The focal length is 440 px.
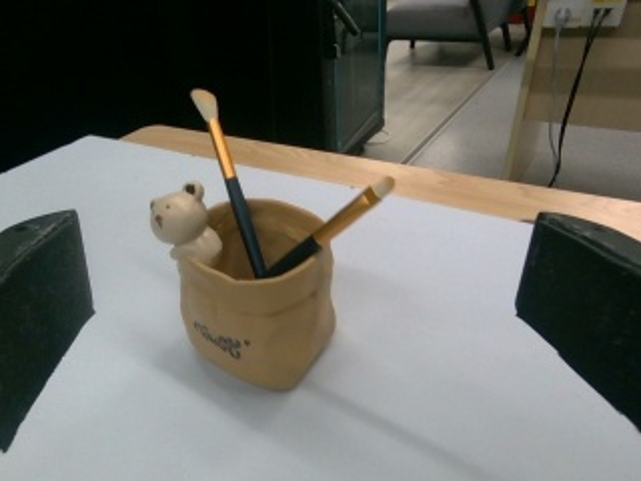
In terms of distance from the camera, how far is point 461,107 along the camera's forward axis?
2463 mm

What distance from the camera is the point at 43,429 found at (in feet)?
0.695

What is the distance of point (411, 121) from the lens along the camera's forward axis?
2357 mm

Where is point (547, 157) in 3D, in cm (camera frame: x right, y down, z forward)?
(92.4, -34.0, 186.7)

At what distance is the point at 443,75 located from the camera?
299.7cm

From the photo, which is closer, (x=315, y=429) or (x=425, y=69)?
(x=315, y=429)

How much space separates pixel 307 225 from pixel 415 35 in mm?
3280

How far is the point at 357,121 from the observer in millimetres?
1932

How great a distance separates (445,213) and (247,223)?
0.633ft

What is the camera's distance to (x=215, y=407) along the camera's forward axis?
0.220 meters

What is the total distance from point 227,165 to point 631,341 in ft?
0.657

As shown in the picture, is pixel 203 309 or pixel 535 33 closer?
pixel 203 309

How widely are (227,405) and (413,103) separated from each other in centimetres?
257.5

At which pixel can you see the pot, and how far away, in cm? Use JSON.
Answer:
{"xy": [257, 301], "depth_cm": 18.8}

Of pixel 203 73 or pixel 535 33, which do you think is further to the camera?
pixel 203 73

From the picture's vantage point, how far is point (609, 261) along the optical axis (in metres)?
0.067

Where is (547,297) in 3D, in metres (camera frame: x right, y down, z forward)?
(0.039, 0.010, 0.080)

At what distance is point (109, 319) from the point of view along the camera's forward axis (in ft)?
0.906
